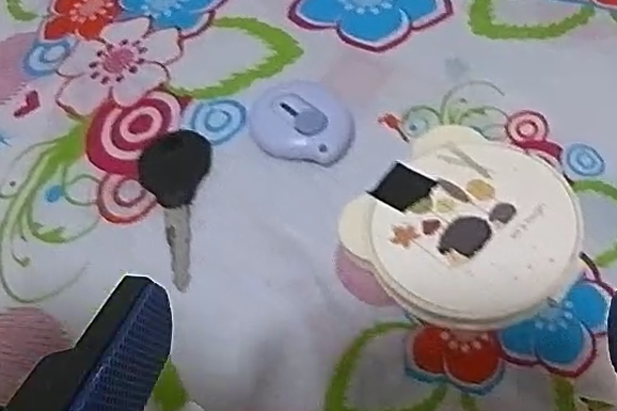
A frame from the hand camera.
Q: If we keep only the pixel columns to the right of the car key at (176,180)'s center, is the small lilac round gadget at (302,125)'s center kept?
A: yes
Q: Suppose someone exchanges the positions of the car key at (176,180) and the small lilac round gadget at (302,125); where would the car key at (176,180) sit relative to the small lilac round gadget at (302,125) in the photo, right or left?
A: right
